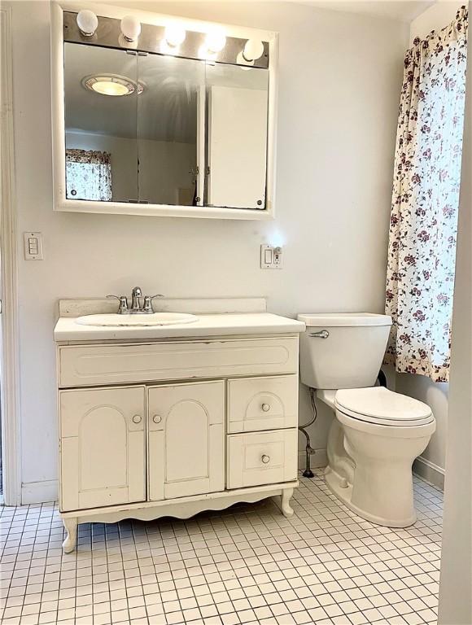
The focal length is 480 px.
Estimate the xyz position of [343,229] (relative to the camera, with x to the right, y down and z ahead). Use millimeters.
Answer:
(529, -408, 2363)

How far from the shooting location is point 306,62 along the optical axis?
222 centimetres

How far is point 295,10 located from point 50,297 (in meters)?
1.70

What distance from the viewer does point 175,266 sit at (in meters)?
2.12

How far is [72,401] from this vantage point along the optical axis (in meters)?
1.61

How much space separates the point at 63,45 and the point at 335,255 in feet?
4.81

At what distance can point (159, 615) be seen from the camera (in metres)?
1.36

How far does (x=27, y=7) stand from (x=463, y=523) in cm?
222

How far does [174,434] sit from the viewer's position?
172 cm

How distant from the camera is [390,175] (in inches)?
95.0

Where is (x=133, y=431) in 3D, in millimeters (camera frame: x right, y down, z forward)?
(-360, 417, 1673)

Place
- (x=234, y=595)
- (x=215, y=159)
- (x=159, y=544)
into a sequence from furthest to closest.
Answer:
(x=215, y=159)
(x=159, y=544)
(x=234, y=595)

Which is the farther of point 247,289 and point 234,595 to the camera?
point 247,289

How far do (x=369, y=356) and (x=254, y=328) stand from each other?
0.73m

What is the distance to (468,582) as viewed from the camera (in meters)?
0.61

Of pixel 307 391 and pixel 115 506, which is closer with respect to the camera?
pixel 115 506

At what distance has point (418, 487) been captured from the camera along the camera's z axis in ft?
7.25

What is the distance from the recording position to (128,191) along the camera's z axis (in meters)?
1.94

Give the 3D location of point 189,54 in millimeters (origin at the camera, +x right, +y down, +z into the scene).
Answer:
(-193, -1063, 1969)

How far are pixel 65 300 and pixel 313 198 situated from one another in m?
1.23

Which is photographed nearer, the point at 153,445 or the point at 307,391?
the point at 153,445

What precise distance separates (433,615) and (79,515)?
1147 millimetres

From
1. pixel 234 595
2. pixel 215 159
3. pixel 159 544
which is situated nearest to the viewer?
pixel 234 595
